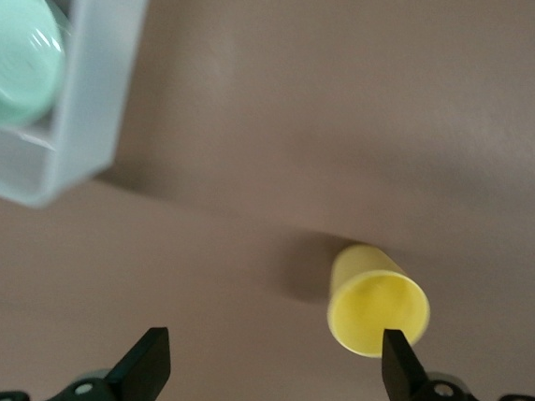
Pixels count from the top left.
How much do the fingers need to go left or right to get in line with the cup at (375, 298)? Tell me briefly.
Something like 3.2 in right.
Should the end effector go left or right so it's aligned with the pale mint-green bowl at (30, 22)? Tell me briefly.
Left, I think.
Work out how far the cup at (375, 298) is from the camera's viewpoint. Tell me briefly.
Estimated at 13.4 in.
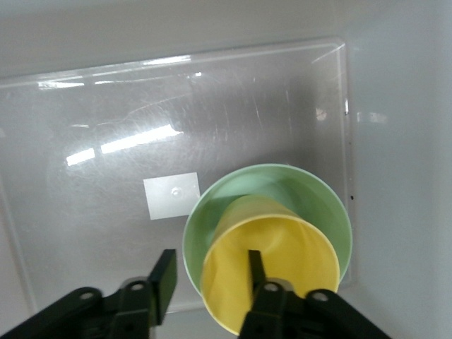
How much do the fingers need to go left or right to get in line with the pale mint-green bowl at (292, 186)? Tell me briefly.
Something like 2.5 in right.
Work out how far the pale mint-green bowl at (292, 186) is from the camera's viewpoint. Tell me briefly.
Estimated at 9.0 in.
